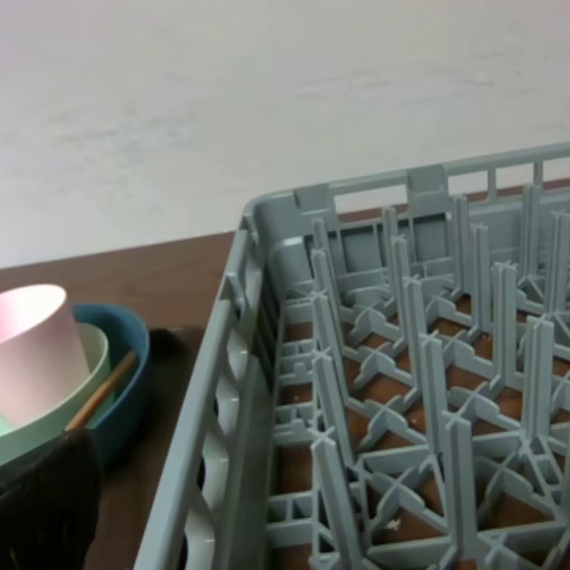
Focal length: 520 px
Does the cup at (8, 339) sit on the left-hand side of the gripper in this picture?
yes
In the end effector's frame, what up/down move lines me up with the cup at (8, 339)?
It's 0.09 m down in the gripper's frame.
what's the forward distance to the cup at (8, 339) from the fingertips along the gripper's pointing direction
Estimated 0.19 m.
